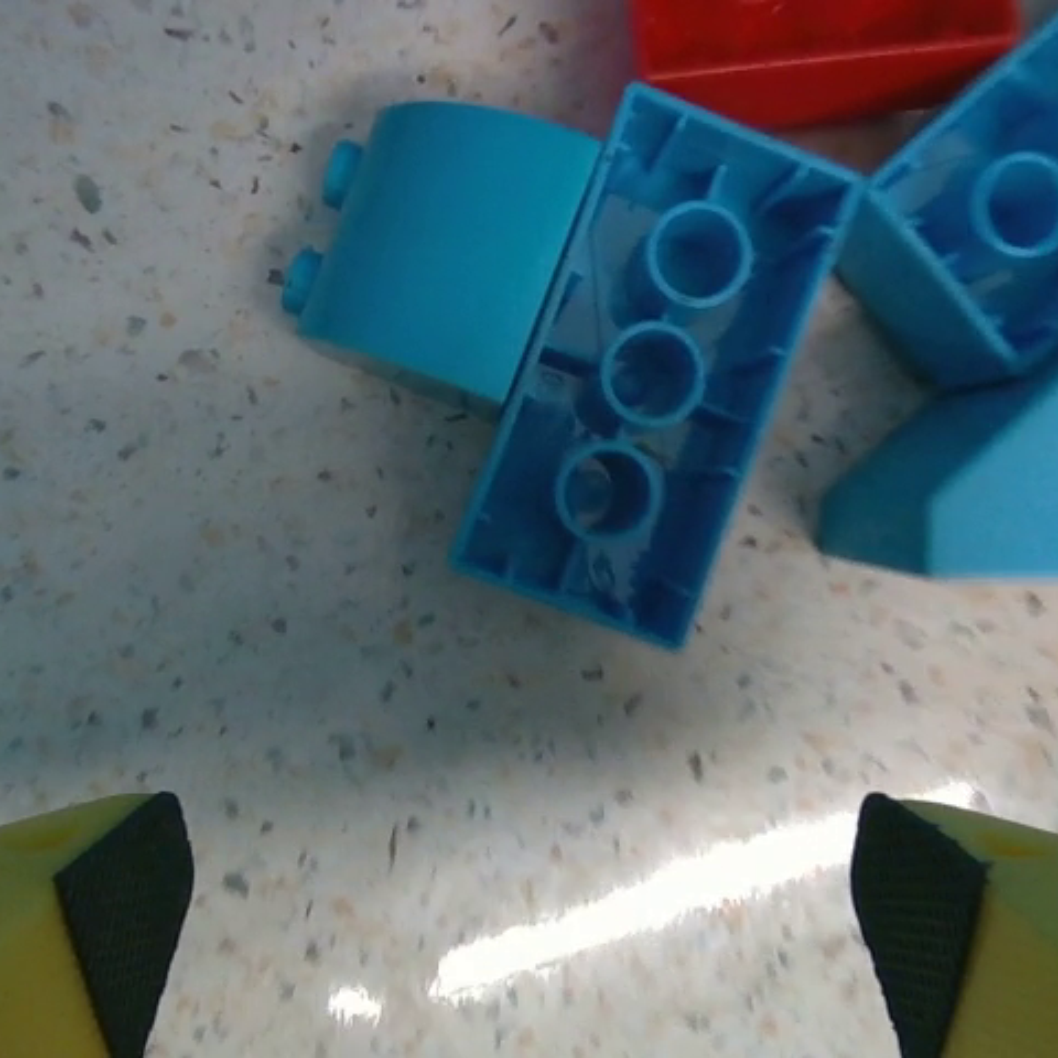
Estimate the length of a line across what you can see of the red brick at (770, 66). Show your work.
Physical size ≈ 4.5 cm
Endpoints: (635, 66), (981, 66)
Size in the image = 981 - 635 = 346 px
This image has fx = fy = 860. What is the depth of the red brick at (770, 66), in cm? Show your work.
Depth = focal length × physical size / size in the image = 860 × 4.5 / 346 = 11.2 cm
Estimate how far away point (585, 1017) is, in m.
0.134
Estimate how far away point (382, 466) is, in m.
0.128
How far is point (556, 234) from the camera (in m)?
0.101
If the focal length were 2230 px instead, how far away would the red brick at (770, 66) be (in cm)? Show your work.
Depth = focal length × physical size / size in the image = 2230 × 4.5 / 346 = 29.0 cm
